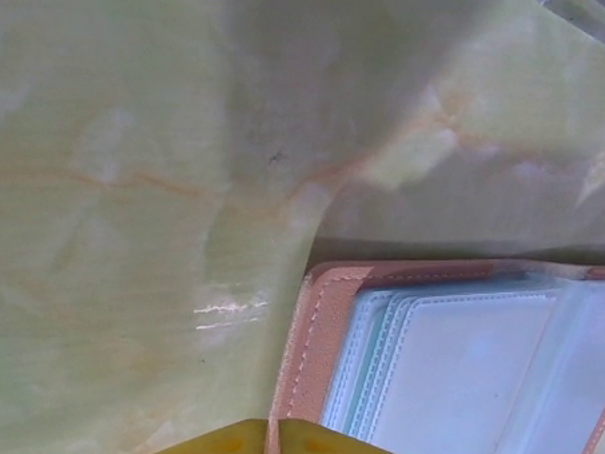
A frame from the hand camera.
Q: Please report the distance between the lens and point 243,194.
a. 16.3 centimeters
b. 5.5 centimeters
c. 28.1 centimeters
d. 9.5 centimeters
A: d
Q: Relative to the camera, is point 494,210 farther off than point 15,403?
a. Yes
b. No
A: a
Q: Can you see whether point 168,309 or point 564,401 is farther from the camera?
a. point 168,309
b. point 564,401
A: b
